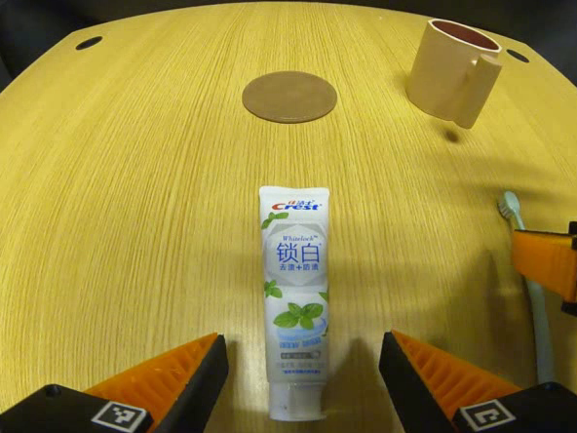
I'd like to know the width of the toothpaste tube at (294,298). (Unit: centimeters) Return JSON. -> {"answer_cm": 3.0}
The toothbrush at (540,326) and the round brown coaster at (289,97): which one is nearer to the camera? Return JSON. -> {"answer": "toothbrush"}
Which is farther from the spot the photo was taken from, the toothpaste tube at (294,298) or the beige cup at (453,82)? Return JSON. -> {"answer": "beige cup"}
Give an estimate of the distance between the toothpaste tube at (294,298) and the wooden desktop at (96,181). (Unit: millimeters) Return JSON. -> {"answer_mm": 179}
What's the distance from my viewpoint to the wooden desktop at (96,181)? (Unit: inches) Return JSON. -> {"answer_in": 7.6}
